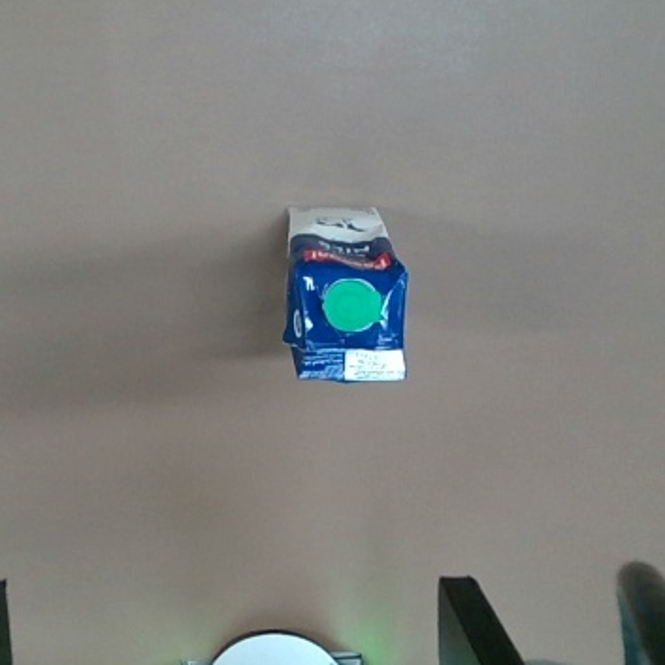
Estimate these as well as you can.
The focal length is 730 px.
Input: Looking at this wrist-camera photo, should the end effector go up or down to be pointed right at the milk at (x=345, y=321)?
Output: up
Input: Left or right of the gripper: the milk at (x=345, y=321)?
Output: right
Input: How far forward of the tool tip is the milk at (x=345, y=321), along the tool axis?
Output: about 281 millimetres
